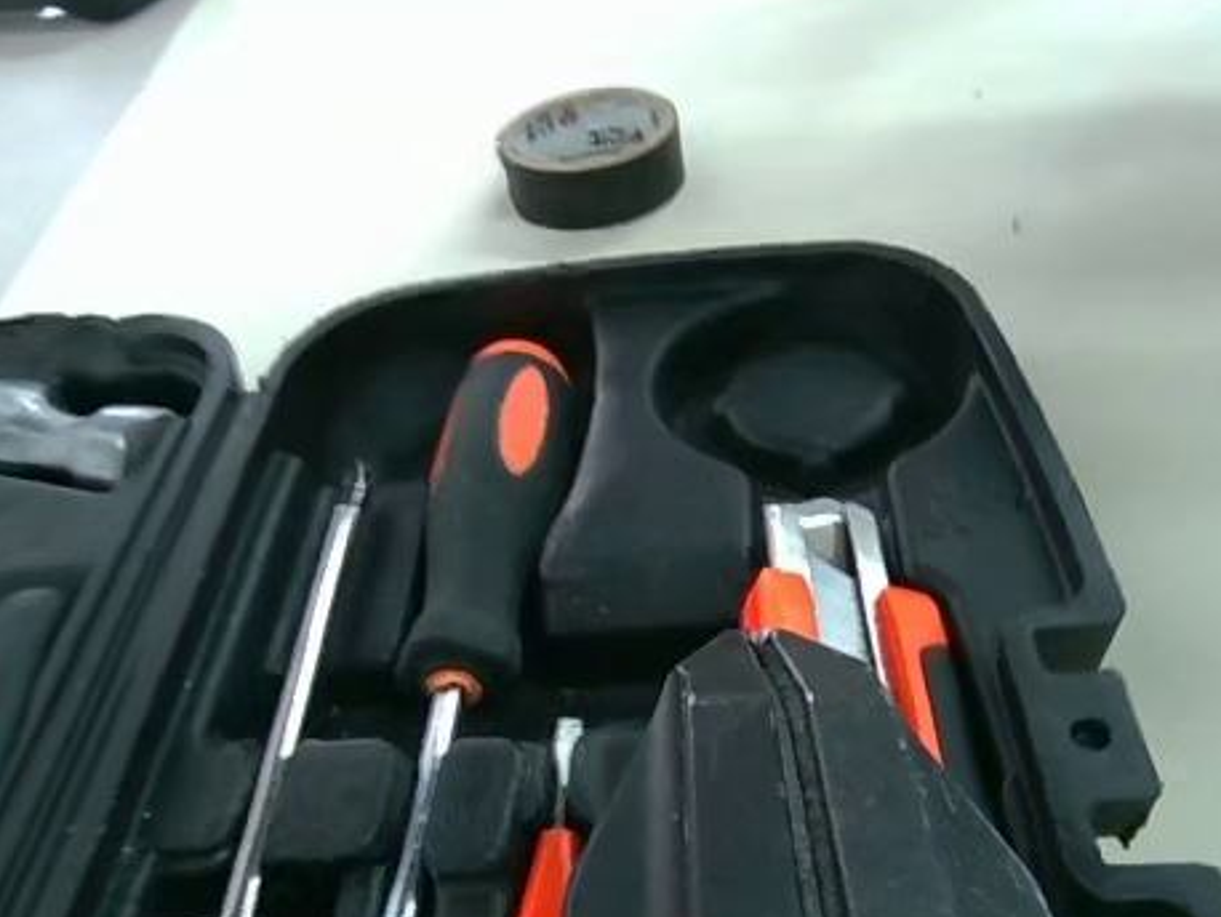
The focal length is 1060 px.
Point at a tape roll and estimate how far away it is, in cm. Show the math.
Location: (590, 155)
Edges: (504, 176), (682, 141)
Apparent size = √((682 - 504)² + (176 - 141)²) = 181 px
True size ≈ 5.1 cm
Depth = focal length · true size / apparent size = 1060 · 5.1 / 181 = 29.9 cm
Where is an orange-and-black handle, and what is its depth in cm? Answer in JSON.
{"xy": [483, 502], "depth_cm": 17.9}
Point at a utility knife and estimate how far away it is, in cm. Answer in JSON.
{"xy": [822, 587], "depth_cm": 15.7}
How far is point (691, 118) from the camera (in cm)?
32.7
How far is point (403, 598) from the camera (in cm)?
17.6
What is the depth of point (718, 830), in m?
0.064
